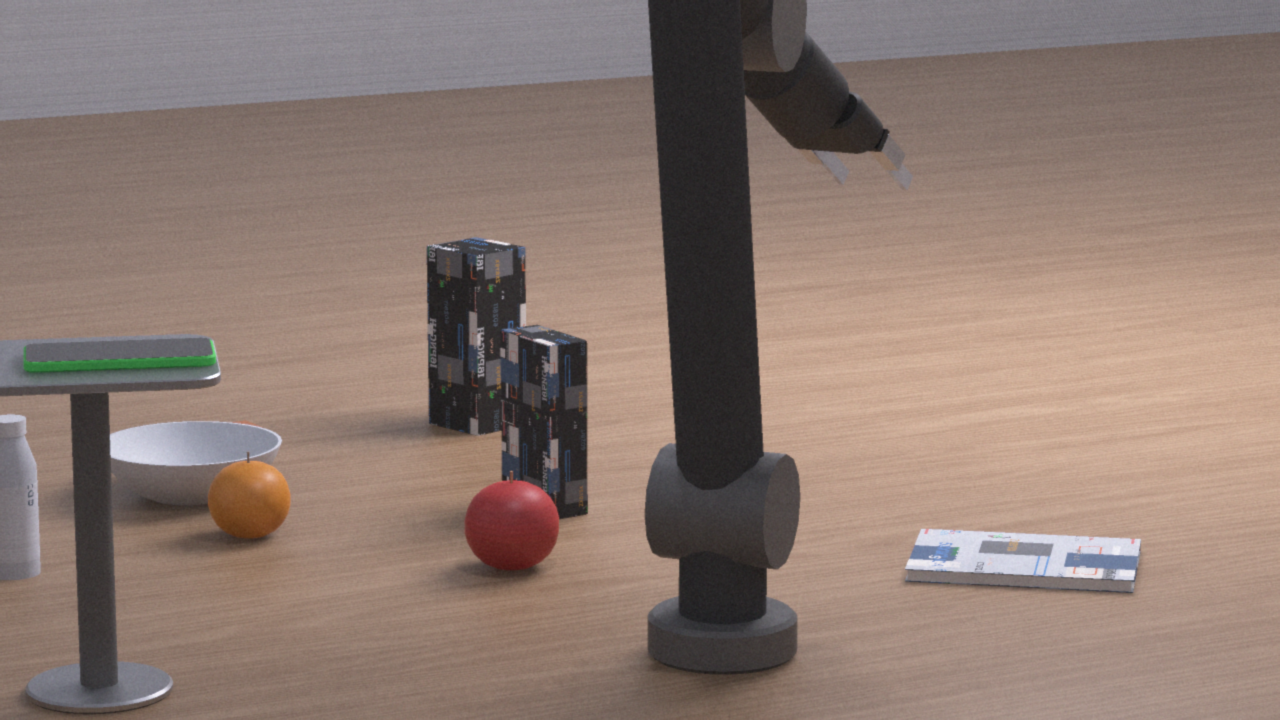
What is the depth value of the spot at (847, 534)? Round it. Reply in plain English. The spot at (847, 534) appears at a camera distance of 3.2 m.
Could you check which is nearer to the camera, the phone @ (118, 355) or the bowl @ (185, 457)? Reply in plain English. Measured from the camera, the closer of the phone @ (118, 355) and the bowl @ (185, 457) is the phone.
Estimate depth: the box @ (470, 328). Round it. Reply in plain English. The camera is separated from the box @ (470, 328) by 3.6 m.
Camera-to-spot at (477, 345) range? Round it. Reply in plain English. Relative to the camera, the spot at (477, 345) sits at a depth of 3.6 m.
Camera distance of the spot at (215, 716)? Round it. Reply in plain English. Seen from the camera, the spot at (215, 716) lies at a depth of 2.7 m.
